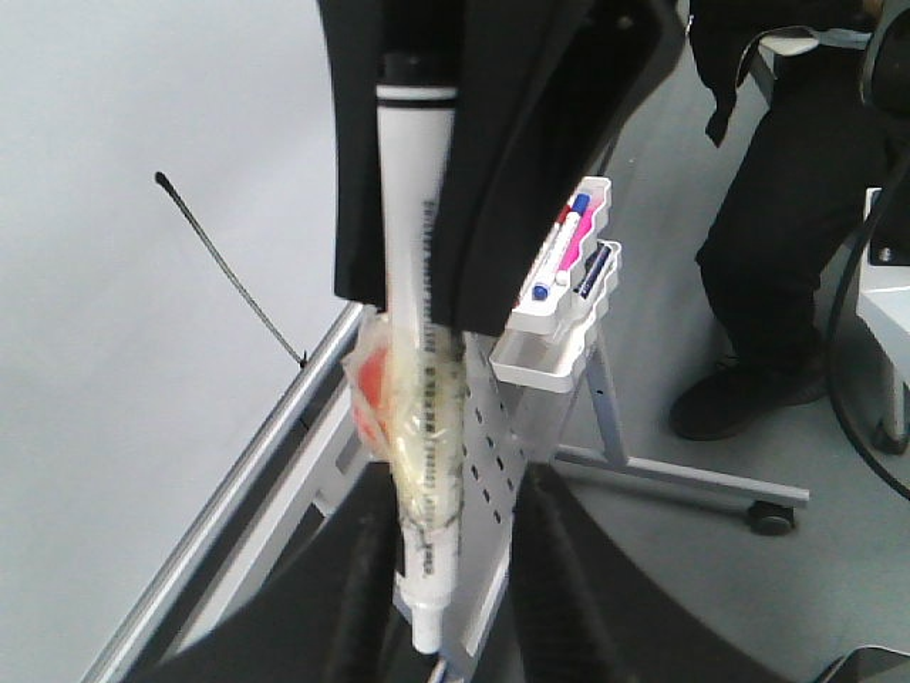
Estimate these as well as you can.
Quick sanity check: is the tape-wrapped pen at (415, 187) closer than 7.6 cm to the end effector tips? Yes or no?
Yes.

